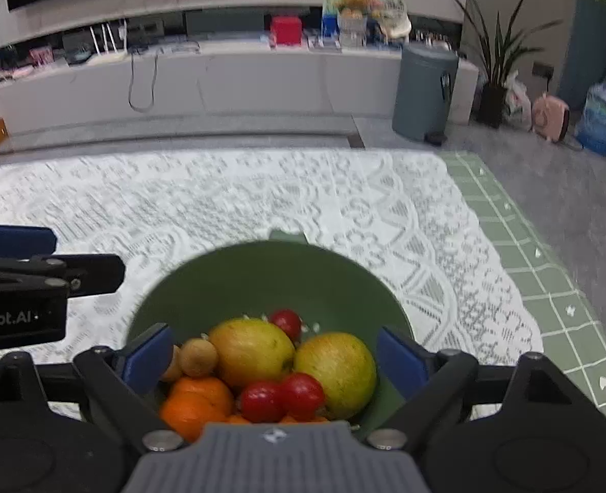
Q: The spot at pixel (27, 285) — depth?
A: ~0.10 meters
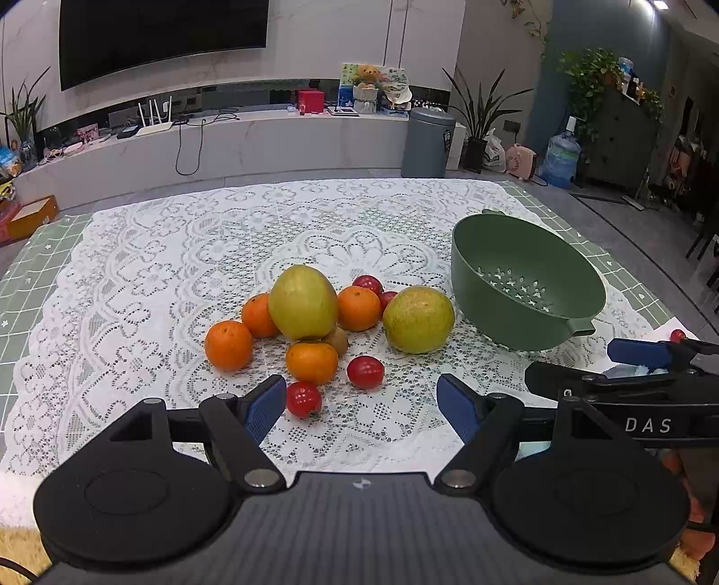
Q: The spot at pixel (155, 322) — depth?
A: ~0.32 meters
